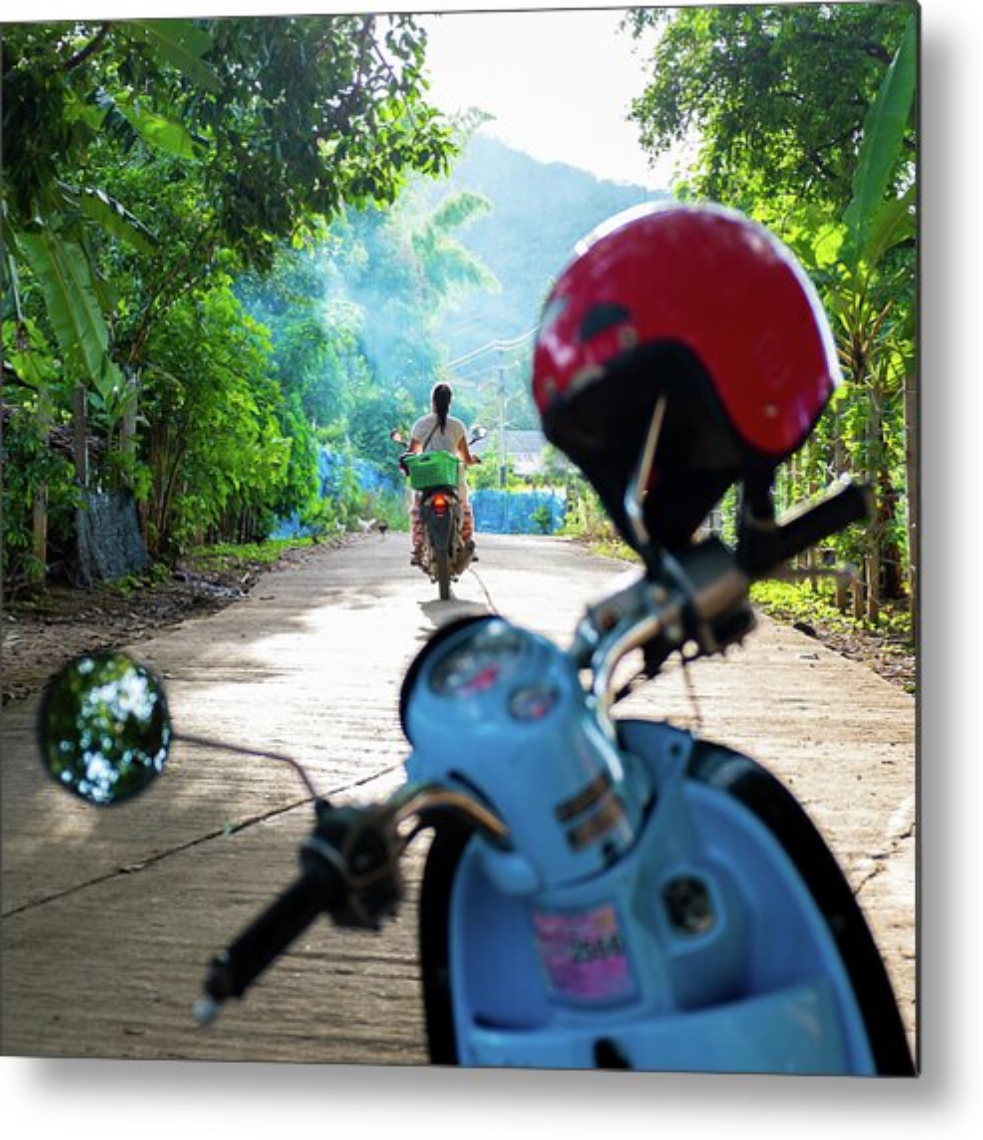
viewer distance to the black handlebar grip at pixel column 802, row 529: 1.68 m
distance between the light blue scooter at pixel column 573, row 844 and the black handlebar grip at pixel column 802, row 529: 0.31 m
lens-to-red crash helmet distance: 1.67 m
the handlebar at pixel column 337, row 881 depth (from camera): 1.38 m
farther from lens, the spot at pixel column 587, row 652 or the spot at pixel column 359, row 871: the spot at pixel column 587, row 652
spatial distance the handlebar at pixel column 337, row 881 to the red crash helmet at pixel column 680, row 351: 0.54 m
